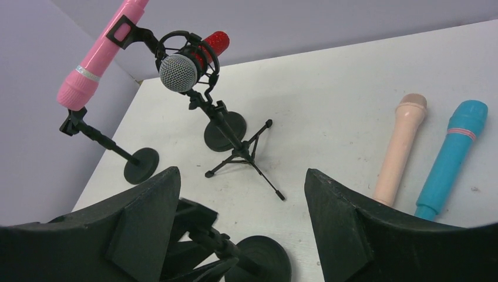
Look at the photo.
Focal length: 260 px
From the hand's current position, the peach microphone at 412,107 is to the right.
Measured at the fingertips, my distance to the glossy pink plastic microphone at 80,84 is 0.37 metres.
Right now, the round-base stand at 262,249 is 0.32 metres from the gripper tips.
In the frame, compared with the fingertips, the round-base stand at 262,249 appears lower.
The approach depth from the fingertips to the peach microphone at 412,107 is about 0.25 metres.
